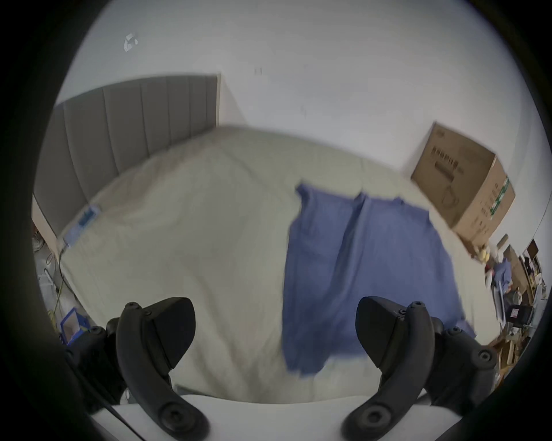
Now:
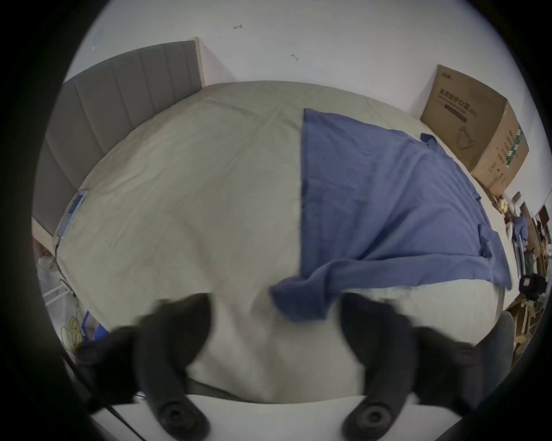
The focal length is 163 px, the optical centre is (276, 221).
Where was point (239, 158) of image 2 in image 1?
[243, 225]
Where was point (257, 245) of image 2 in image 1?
[251, 303]
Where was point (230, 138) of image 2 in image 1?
[237, 202]
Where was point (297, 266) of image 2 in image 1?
[278, 323]
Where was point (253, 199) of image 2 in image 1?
[251, 267]
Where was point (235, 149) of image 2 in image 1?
[240, 215]
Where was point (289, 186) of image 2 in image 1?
[279, 258]
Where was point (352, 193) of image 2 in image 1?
[327, 267]
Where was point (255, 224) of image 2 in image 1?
[251, 287]
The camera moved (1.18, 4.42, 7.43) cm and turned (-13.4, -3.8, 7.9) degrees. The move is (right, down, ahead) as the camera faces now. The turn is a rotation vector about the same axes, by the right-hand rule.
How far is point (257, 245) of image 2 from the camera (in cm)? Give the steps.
In image 1: (251, 303)
Lens distortion: too large to triangulate
Depth by eye ≈ 17.0 cm
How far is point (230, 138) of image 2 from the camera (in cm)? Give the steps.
In image 1: (237, 202)
Lens distortion: too large to triangulate
Depth by eye ≈ 29.1 cm
